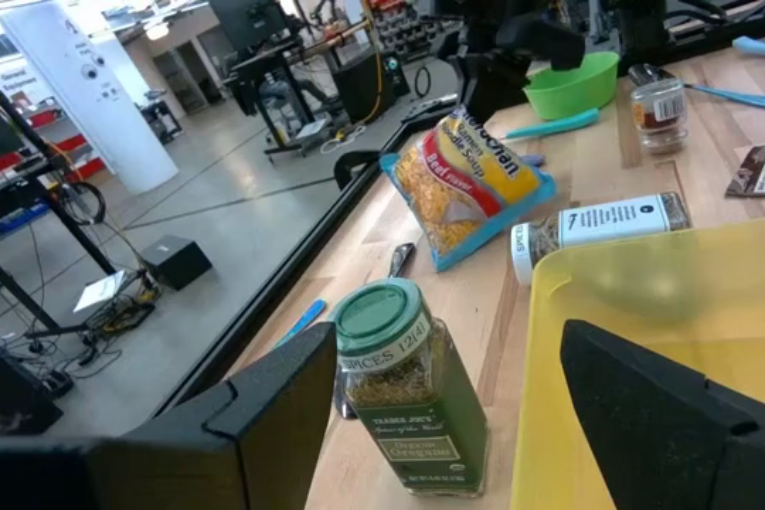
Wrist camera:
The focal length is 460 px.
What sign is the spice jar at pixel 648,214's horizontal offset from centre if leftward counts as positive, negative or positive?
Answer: Negative.
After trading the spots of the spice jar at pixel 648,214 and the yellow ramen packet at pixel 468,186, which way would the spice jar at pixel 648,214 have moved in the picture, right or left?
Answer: Left.
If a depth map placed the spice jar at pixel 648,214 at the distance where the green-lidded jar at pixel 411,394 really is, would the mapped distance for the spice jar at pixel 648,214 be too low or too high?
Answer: Too low.
